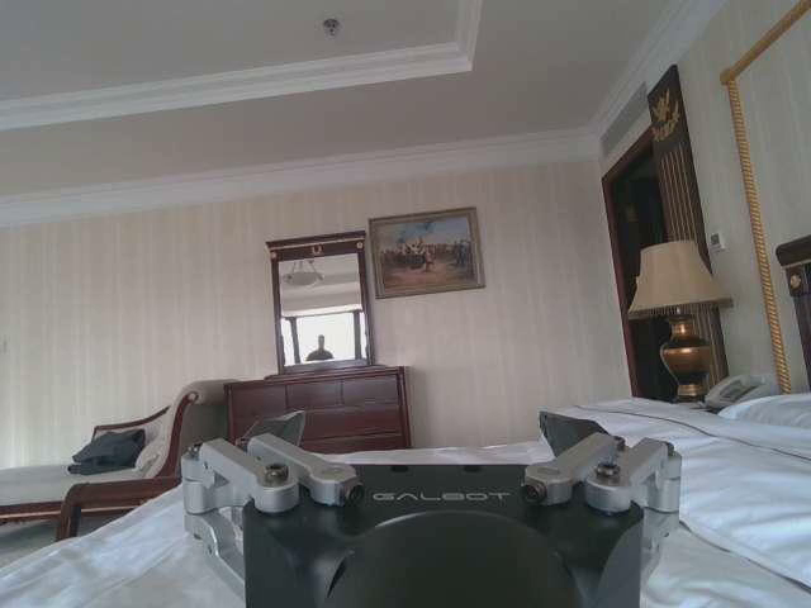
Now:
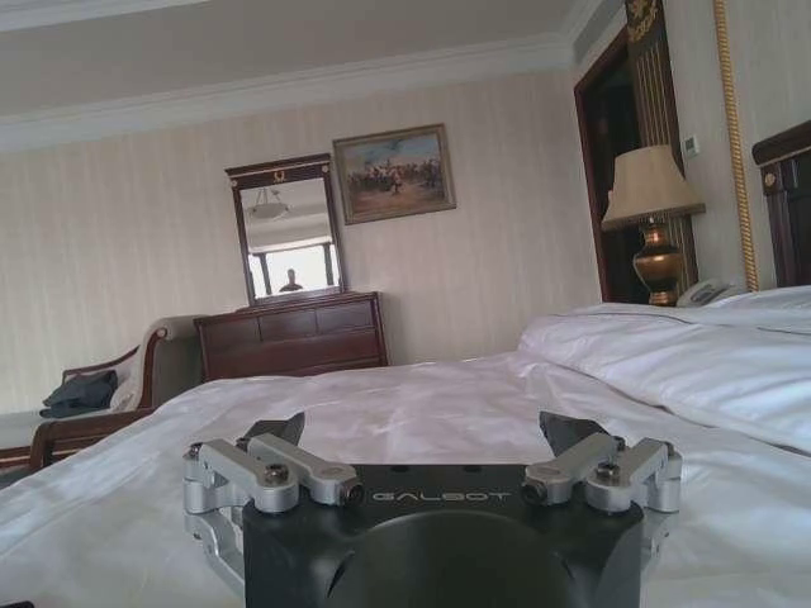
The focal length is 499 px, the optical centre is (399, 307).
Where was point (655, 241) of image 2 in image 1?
[682, 333]
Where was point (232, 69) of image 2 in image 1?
[280, 152]
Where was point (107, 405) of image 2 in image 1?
[132, 464]
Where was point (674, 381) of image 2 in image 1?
[689, 495]
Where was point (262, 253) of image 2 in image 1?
[294, 318]
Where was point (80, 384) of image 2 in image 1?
[109, 441]
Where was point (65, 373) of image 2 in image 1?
[96, 428]
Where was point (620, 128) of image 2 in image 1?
[648, 217]
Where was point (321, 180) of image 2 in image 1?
[355, 255]
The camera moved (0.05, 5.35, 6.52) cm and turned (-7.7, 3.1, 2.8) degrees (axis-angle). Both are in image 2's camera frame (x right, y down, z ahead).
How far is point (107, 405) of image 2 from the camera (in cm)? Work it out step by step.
In image 1: (132, 464)
Lens distortion: small
Without the rotation = (132, 464) rotated by (7.7, -3.1, -2.8) degrees = (113, 410)
Shift in x = 113 - 107 = 6 px, too small to triangulate
Depth by eye ≈ 306.5 cm
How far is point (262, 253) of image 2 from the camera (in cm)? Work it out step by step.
In image 1: (294, 318)
Lens distortion: small
Without the rotation = (294, 318) rotated by (7.7, -3.1, -2.8) degrees = (264, 256)
Shift in y = 256 - 253 = 3 px, too small to triangulate
Depth by eye ≈ 351.5 cm
